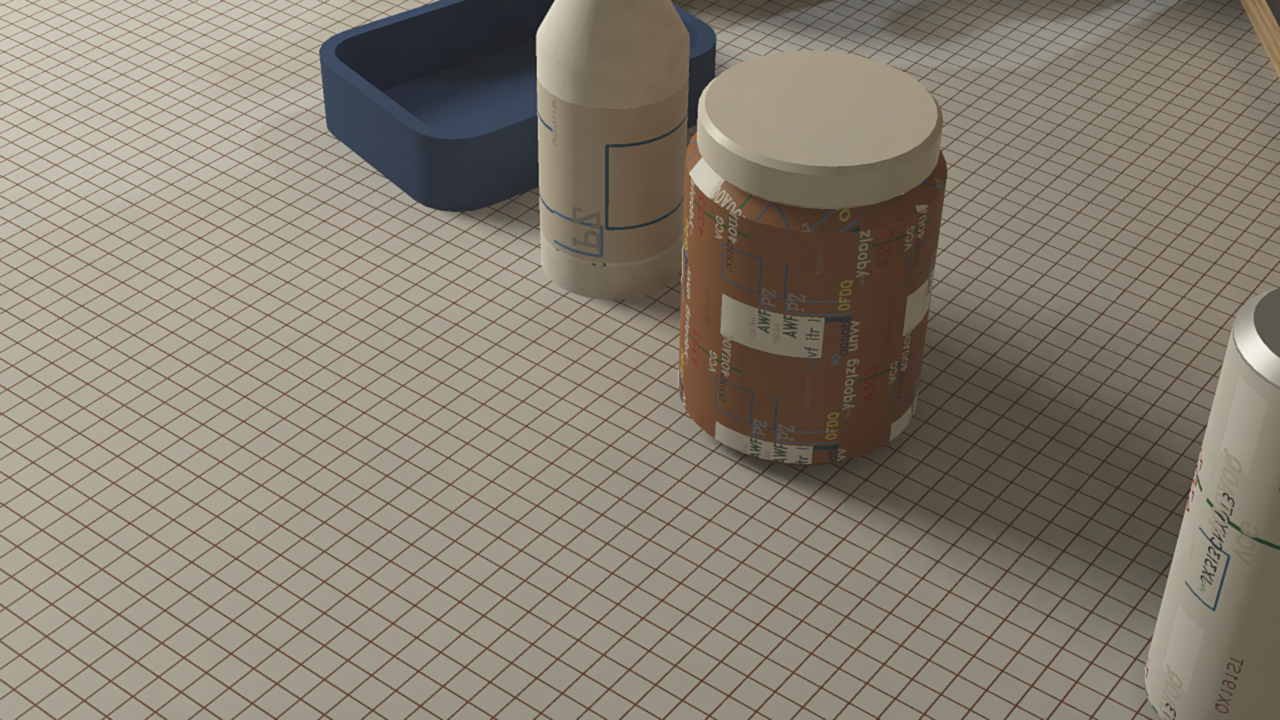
**Question:** How far apart, point to point, are the jar @ x=809, y=255 and point x=713, y=425? Tell me briefly.
**Answer:** Approximately 8 cm.

**Question:** Given point x=639, y=226 and the jar @ x=809, y=255, return the one farther from the camera. Tell me briefly.
**Answer:** That would be point x=639, y=226.

**Question:** What's the range from the camera to point x=550, y=264? Tell me briefly.
**Answer:** 70 cm or so.

**Question:** Is it more than 40 cm from the camera to point x=807, y=383? (yes/no)
**Answer:** Yes

**Question:** am i right that point x=529, y=161 is further from camera than point x=713, y=425
(yes/no)
**Answer:** Yes

**Question:** Check: point x=159, y=282 nearer than 200 cm to camera? (yes/no)
**Answer:** Yes

**Question:** What's the depth to point x=287, y=360? Tell me briefly.
**Answer:** 66 cm or so.

